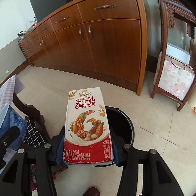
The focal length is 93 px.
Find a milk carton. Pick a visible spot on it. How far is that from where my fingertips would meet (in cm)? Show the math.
Where the fingertips would meet: at (87, 129), depth ≈ 12.9 cm
Milk carton: at (88, 125), depth ≈ 10.0 cm
Forward = object depth − fingertip depth = 10.0 − 12.9 = -2.9 cm
Right of the fingertips ≈ 0.1 cm
Down from the fingertips ≈ -1.3 cm
Total distance = √(forward² + right² + down²) = √((-2.9)² + 0.1² + (-1.3)²) = 3.2 cm
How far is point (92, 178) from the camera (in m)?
0.40
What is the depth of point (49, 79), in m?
1.17
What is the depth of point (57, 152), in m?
0.07
